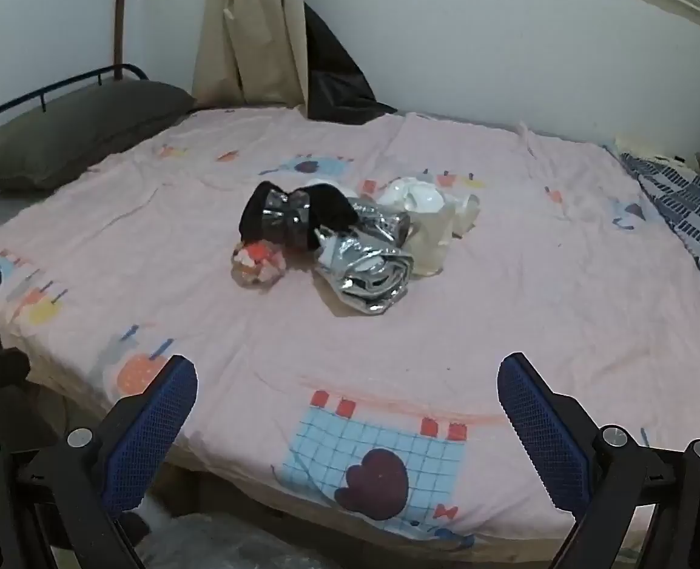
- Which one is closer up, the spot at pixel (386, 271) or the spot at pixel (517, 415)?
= spot at pixel (517, 415)
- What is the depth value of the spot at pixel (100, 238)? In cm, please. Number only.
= 44.0
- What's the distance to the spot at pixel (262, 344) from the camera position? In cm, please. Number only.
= 30.5
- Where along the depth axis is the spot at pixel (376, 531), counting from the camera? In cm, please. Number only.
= 21.2
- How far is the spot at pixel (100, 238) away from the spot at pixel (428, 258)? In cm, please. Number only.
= 43.6
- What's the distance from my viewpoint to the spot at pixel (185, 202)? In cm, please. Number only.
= 51.8
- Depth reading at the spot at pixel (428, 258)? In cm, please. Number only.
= 36.6
